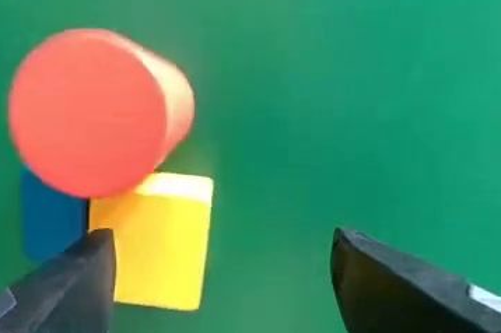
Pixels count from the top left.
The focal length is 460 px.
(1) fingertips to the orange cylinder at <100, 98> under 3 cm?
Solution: no
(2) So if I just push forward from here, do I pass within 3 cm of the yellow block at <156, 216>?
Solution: yes
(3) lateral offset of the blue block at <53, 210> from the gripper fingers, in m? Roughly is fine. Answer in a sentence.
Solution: Centering the tool tip on the blue block at <53, 210> calls for a sideways translation of 0.05 m left.
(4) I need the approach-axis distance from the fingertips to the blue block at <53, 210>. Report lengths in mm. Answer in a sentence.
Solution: To be level with the blue block at <53, 210>, the gripper must still advance 31 mm.
